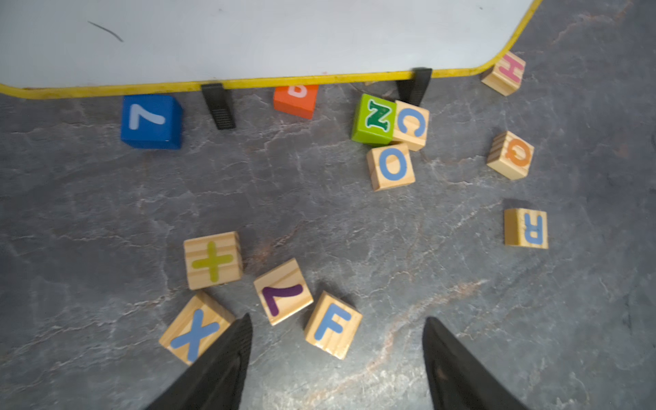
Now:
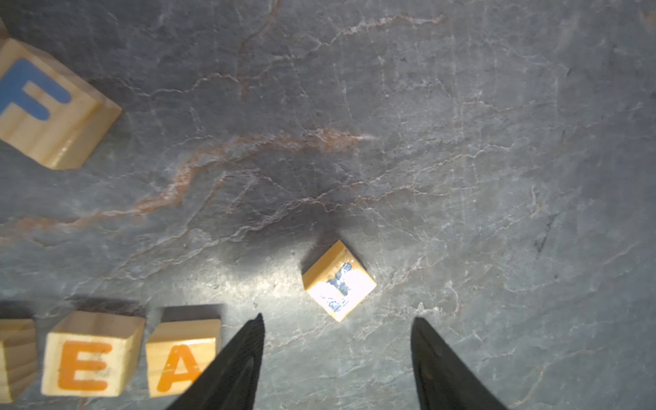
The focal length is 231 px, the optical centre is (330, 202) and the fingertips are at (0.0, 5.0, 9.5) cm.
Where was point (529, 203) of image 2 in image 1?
[603, 291]
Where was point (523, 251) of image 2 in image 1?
[617, 331]
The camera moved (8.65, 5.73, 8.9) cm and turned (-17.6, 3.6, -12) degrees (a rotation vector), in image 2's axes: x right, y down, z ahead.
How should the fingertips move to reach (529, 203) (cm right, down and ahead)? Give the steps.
Same point in image 1: (603, 291)
Lens distortion: small, but non-square pixels can throw off triangulation
Estimated depth ≈ 16.5 cm
Right of the camera = (x - centre x) * depth / focal length = (529 - 330) * 16.5 / 231 = 14.2 cm
Down from the camera = (y - centre y) * depth / focal length = (203 - 202) * 16.5 / 231 = 0.1 cm
Offset = (right, down, depth) - fingertips = (14.2, 0.1, 16.5) - (0.0, 5.0, 9.5) = (14.2, -4.9, 7.0) cm
If I closed now, would that point be between the fingertips? no
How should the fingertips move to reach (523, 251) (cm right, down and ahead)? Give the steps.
Same point in image 1: (617, 331)
Lens distortion: small, but non-square pixels can throw off triangulation
Estimated depth ≈ 17.3 cm
Right of the camera ≈ 14.5 cm
Down from the camera ≈ 3.5 cm
Offset = (right, down, depth) - fingertips = (14.5, 3.5, 17.3) - (0.0, 5.0, 9.5) = (14.5, -1.5, 7.8) cm
If I closed now, would that point be between the fingertips? no
